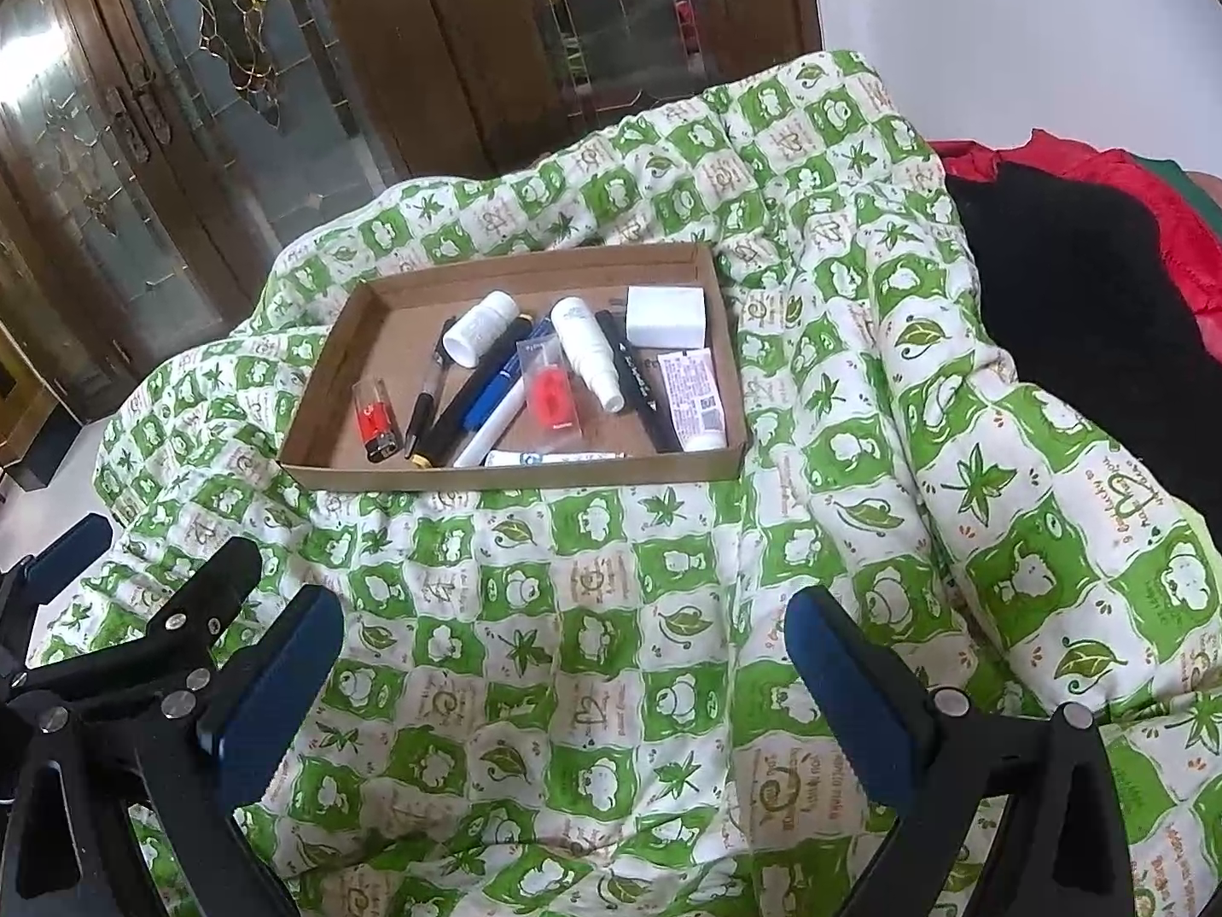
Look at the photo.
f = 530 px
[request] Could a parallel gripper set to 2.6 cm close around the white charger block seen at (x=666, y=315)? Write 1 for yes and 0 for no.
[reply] 0
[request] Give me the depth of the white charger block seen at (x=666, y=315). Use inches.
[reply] approx. 14 in
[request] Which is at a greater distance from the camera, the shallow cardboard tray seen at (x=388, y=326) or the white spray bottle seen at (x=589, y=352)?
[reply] the shallow cardboard tray
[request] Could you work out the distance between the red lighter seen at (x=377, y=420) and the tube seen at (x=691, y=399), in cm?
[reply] approx. 22 cm
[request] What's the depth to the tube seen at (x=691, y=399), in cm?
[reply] approx. 33 cm
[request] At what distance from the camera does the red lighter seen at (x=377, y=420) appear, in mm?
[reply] approx. 365 mm
